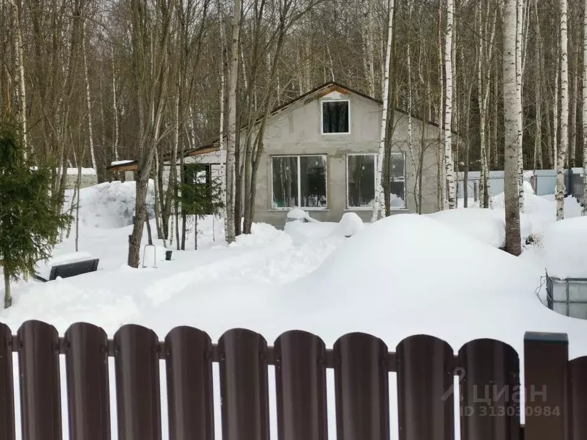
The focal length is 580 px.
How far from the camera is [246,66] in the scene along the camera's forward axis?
2156 centimetres

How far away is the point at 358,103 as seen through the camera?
2006cm

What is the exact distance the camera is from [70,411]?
263 centimetres

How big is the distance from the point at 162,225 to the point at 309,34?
1539 cm

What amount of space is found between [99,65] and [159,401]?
24.2 metres

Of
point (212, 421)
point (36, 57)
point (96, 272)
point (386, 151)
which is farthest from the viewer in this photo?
point (386, 151)

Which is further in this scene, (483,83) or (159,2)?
(483,83)

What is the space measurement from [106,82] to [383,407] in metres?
32.2

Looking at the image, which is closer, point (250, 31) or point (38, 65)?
point (38, 65)

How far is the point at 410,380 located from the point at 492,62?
1021 inches

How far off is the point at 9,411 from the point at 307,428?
1442 mm

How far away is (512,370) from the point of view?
6.89 feet

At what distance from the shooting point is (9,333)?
2667mm

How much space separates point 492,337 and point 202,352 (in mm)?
4181

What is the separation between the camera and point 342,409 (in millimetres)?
2282

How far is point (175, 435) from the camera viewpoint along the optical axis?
97.5 inches

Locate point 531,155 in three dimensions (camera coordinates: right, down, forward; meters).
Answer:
(14.20, -3.87, 34.61)

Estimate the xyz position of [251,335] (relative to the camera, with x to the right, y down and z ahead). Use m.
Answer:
(-0.17, 0.47, 2.34)

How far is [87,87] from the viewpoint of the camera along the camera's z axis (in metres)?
21.2

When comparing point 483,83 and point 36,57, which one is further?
point 483,83

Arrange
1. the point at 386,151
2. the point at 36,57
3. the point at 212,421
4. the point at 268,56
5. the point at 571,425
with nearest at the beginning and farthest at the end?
the point at 571,425
the point at 212,421
the point at 36,57
the point at 386,151
the point at 268,56

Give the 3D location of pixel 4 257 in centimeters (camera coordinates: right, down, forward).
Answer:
(-369, 48, 743)

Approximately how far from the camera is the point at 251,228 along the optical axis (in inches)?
722
